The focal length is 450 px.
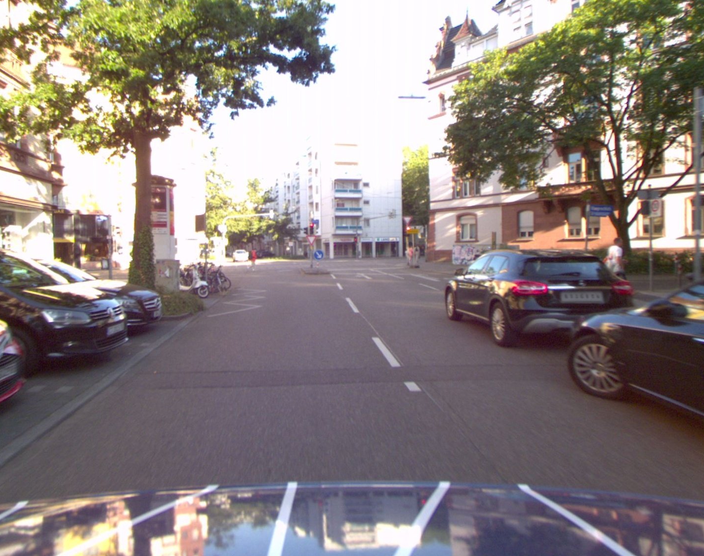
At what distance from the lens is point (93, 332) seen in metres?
5.68

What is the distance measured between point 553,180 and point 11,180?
34.1m

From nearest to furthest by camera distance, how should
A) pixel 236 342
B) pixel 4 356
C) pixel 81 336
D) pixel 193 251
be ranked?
1. pixel 4 356
2. pixel 81 336
3. pixel 236 342
4. pixel 193 251

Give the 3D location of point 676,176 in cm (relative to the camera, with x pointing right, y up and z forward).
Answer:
(1962, 632, 3018)

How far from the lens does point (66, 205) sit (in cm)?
3643

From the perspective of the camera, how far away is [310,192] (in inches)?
2962

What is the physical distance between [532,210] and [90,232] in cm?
3764

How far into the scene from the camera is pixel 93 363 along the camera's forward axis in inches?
213

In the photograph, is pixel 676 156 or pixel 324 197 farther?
pixel 324 197

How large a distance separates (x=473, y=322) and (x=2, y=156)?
17.1m

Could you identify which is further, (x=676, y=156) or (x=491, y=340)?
(x=676, y=156)

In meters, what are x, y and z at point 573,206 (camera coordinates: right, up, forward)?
(15.65, 5.22, 34.43)

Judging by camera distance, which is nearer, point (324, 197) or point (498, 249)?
point (498, 249)

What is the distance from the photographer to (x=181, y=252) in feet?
145

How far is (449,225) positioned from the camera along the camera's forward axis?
42030 mm

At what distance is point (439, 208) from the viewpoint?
42.8 meters

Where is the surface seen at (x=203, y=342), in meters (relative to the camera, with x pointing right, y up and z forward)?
(-2.79, -1.21, 8.17)

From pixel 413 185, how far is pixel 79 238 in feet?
186

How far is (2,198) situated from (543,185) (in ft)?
113

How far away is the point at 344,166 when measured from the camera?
69521 millimetres

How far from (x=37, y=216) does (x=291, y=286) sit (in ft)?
37.4

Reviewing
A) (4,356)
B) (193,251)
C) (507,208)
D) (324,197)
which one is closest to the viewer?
(4,356)

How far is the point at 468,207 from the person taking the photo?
40416 millimetres
